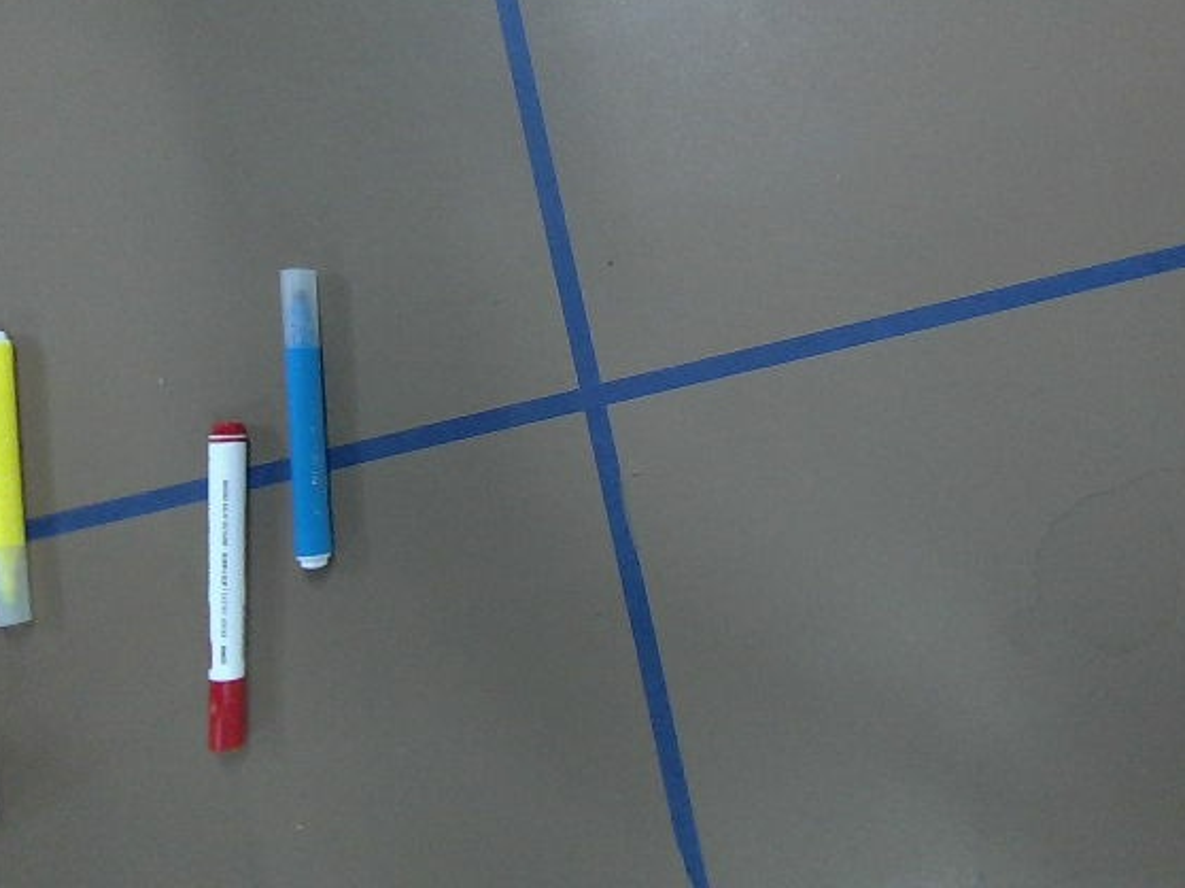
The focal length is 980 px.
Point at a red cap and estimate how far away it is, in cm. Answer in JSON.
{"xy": [224, 695], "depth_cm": 42.5}
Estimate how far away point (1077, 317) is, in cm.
42.9
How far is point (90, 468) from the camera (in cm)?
44.5
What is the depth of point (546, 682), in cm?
43.3
